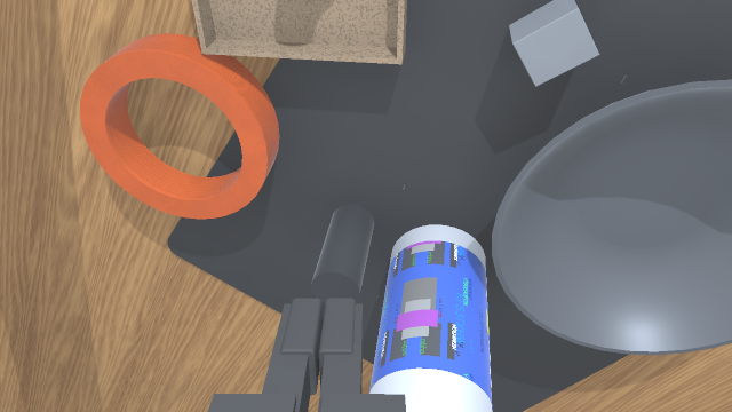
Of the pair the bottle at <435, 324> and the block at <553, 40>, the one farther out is the bottle.
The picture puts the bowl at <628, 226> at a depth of 12 inches.
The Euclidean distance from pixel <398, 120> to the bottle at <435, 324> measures 4 inches.
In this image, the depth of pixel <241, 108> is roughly 11 inches.
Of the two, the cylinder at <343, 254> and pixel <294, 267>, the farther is pixel <294, 267>.
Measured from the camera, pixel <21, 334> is 19 inches away.
